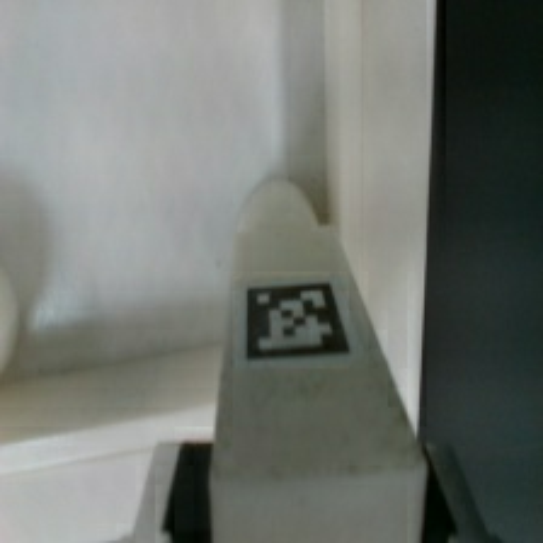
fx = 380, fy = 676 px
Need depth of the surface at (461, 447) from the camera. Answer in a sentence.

The camera sees the surface at (461, 447) at a depth of 0.172 m.

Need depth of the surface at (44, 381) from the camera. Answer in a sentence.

The camera sees the surface at (44, 381) at a depth of 0.146 m.

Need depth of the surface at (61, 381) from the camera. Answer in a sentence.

The camera sees the surface at (61, 381) at a depth of 0.144 m.

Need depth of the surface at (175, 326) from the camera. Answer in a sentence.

The camera sees the surface at (175, 326) at a depth of 0.147 m.

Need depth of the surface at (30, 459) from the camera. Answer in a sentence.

The camera sees the surface at (30, 459) at a depth of 0.127 m.

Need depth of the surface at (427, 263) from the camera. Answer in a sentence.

The camera sees the surface at (427, 263) at a depth of 0.152 m.

